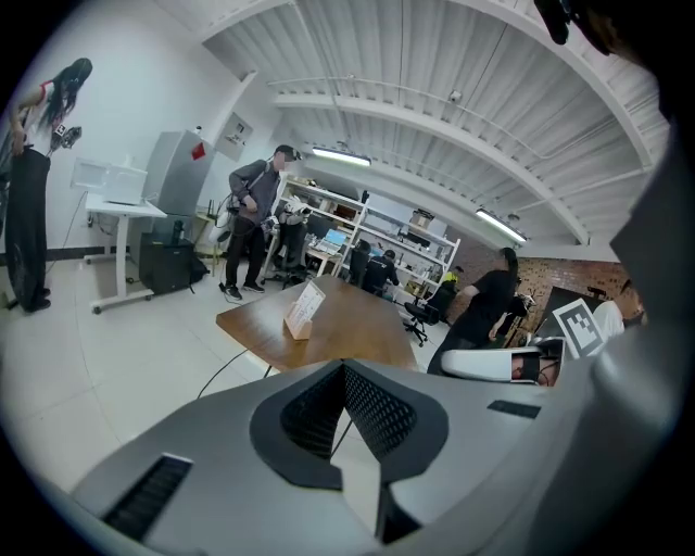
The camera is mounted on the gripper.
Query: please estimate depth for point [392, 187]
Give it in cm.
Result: 340.0 centimetres.
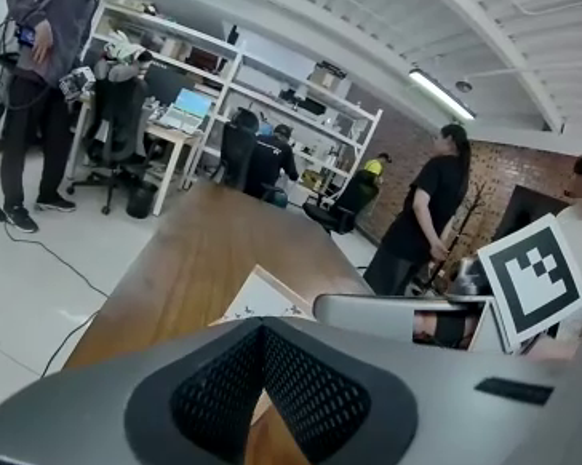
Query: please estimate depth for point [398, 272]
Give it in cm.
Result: 160.6 centimetres.
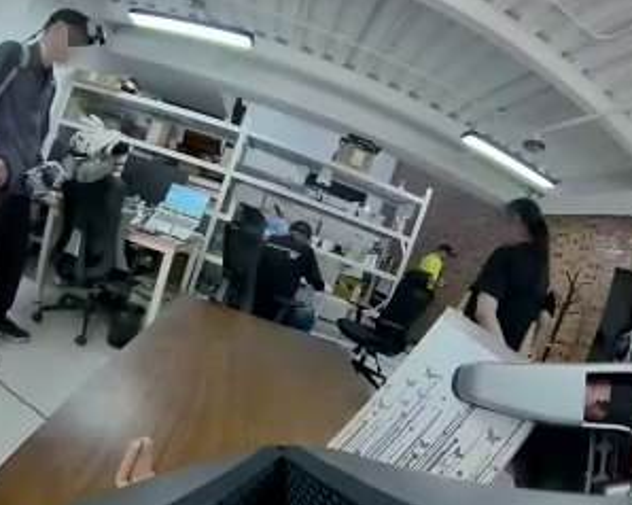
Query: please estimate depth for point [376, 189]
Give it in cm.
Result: 336.1 centimetres.
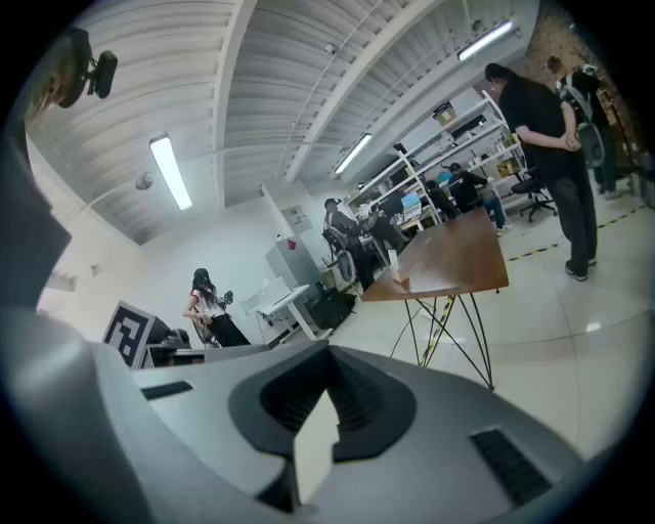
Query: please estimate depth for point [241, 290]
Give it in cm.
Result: 241.4 centimetres.
